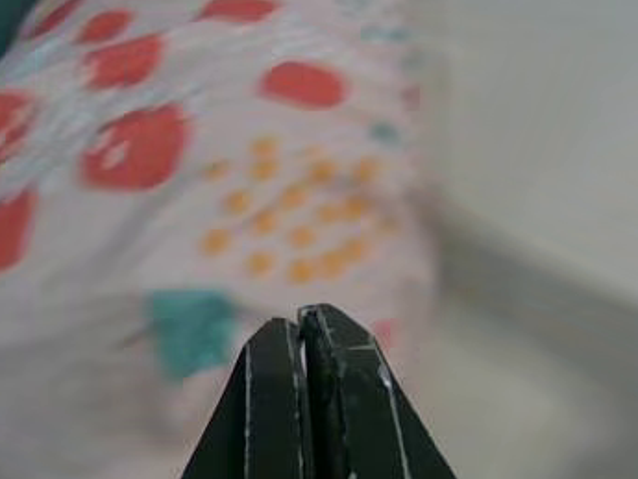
Operator: The surface at (590, 315) — depth?
Robot: about 428 mm
Operator: Say the depth of the surface at (426, 171).
Robot: about 549 mm
Operator: Compute the depth difference, the surface at (583, 233) minus the surface at (84, 222).
Robot: about 74 mm
Operator: Estimate how far from the lens the surface at (542, 269) is.
Robot: about 458 mm
Operator: So how far away from us is the surface at (159, 82) in this picture?
Robot: about 463 mm
Operator: Could you check if the surface at (326, 470) is closer to the camera than 200 mm?
Robot: yes
Operator: Determine the distance from the surface at (542, 269) to the surface at (84, 222).
Robot: about 263 mm
